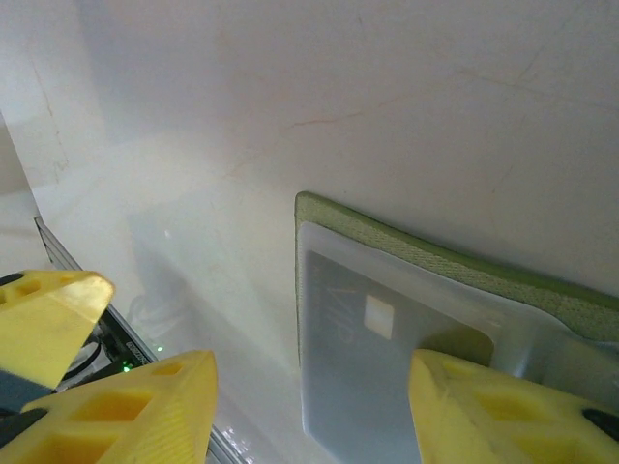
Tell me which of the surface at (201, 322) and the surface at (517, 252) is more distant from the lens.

the surface at (201, 322)

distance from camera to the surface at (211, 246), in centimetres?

17.6 cm

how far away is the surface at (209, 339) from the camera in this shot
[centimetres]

22.5 cm

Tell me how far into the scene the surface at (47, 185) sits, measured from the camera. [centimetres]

39.4 cm

